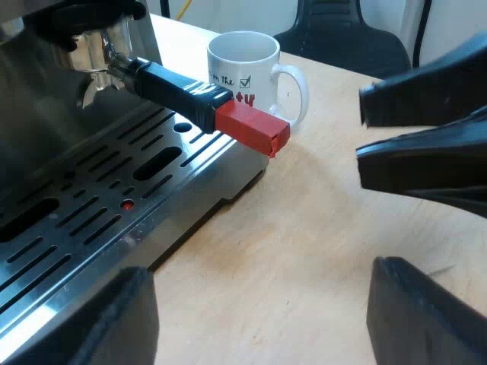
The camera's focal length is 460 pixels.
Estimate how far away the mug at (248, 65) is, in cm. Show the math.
Physical size ~ 12.6 cm
Opposite edges: (208, 45), (308, 95)
Size in pixels = sqrt((308 - 208)**2 + (95 - 45)**2) = 112 px
Depth = focal length * physical size / size in pixels = 460 * 12.6 / 112 = 51.8 cm
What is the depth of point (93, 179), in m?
0.397
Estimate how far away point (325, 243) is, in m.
0.417
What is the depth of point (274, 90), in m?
0.521
